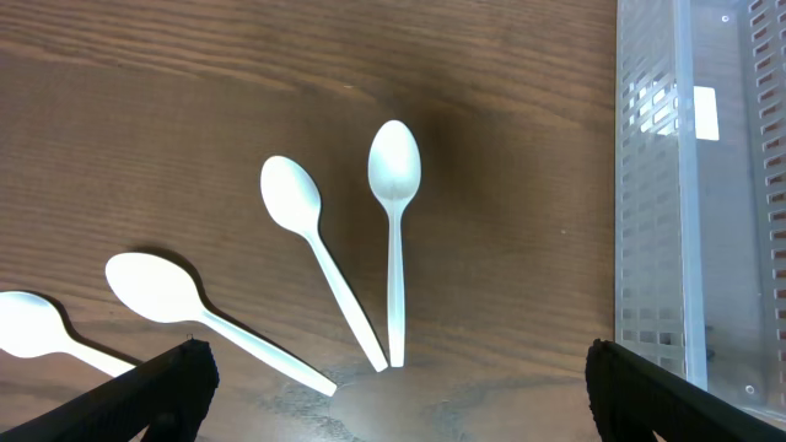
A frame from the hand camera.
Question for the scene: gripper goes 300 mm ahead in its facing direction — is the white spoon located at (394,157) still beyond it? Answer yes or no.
No
